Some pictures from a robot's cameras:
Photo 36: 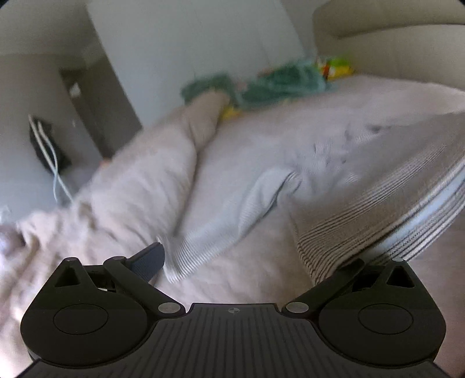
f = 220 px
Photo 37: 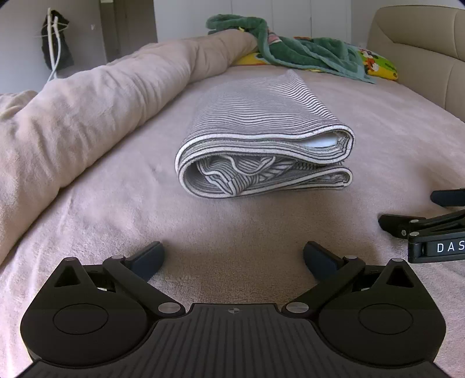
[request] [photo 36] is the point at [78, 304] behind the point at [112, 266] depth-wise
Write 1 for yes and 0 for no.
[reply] 0
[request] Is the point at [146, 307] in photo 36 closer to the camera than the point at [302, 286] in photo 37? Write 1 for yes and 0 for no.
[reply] 1
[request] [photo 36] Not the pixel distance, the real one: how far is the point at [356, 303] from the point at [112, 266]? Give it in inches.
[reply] roughly 3.9 inches
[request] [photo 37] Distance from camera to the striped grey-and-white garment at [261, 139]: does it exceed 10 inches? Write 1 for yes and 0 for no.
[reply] 0
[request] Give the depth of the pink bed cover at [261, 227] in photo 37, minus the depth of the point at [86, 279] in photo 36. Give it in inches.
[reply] 3.4 inches
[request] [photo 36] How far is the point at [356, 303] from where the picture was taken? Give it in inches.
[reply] roughly 2.2 inches
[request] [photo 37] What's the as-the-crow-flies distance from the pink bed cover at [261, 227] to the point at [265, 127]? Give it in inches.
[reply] roughly 2.8 inches
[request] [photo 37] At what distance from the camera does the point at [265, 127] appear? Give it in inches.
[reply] roughly 6.0 inches
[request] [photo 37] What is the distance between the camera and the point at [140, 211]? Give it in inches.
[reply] roughly 6.5 inches
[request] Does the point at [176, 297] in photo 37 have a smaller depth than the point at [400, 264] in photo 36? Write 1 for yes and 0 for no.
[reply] 0
